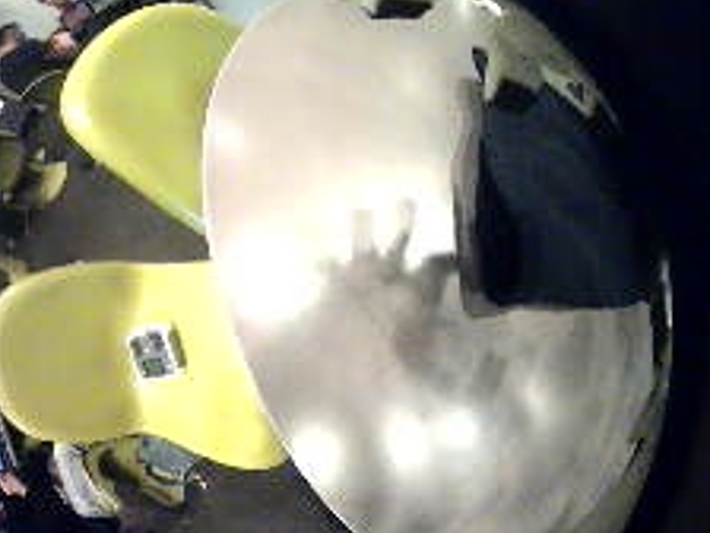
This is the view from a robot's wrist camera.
Prompt: Check whether point column 435, row 201 lies at a greater depth than point column 232, row 471. (Y/N)
Response: N

Prompt: Check whether point column 213, row 195 lies at a greater depth than point column 191, row 506. (Y/N)
Response: N

Prompt: Check whether point column 309, row 521 lies at a greater depth than point column 391, row 141. (Y/N)
Response: Y

Prompt: What distance separates point column 213, row 195 from point column 232, row 471?
Response: 1287 millimeters

Prompt: What is the direct line distance between point column 191, row 506 and point column 309, row 521?
Response: 740 millimeters

